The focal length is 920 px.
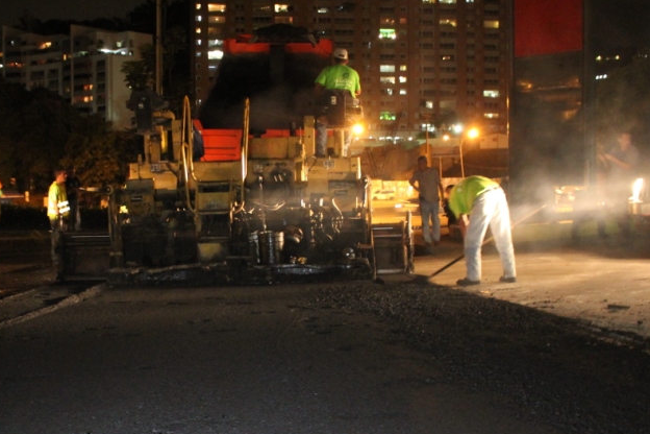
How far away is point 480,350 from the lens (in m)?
6.39

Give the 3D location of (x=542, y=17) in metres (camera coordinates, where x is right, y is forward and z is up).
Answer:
(4.13, 18.15, 3.81)

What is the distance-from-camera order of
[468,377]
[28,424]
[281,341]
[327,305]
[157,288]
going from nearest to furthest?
[28,424] < [468,377] < [281,341] < [327,305] < [157,288]

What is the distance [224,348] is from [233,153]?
5805 mm

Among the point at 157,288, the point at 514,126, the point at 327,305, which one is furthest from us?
the point at 514,126

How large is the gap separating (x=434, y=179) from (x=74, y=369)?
38.8 ft

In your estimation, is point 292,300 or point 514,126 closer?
point 292,300

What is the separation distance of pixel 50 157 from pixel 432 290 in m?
54.8

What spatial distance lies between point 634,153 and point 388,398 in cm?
1183

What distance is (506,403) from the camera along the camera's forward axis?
4.90 m

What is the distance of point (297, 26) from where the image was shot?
13.0 m

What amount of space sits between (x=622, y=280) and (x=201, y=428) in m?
7.51

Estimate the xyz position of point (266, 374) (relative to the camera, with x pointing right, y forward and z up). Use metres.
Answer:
(-0.36, 5.55, -0.95)

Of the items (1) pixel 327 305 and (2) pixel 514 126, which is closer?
(1) pixel 327 305

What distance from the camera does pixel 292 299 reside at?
365 inches

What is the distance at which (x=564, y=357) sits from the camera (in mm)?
6165

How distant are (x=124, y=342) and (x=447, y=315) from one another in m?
2.87

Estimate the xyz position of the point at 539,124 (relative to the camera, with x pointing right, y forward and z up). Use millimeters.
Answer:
(4149, 18435, 1790)

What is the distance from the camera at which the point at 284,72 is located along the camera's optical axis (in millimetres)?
12822

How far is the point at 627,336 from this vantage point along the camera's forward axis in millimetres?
7024

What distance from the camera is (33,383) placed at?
522cm

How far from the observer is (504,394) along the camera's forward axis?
5.08 meters

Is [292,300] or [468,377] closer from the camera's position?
[468,377]
